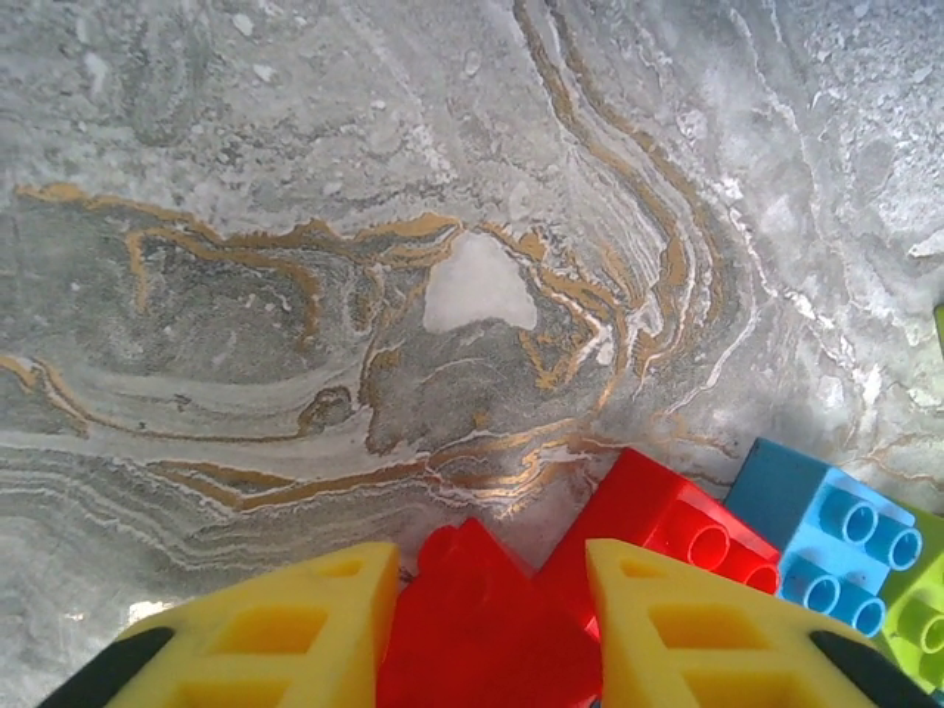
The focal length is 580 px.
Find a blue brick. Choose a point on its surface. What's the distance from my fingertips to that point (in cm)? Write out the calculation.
Where the fingertips would meet: pixel (487, 572), depth: about 9.3 cm
Blue brick: pixel (841, 534), depth: about 11.5 cm
Forward = object depth - fingertip depth = 11.5 - 9.3 = 2.2 cm
Right of the fingertips: about 7.2 cm
Down from the fingertips: about 0.1 cm
Distance = sqrt(forward^2 + right^2 + down^2) = sqrt(2.2^2 + 7.2^2 + 0.1^2) = 7.5 cm
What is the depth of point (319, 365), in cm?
9.6
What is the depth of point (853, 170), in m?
0.127
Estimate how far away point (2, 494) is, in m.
0.084
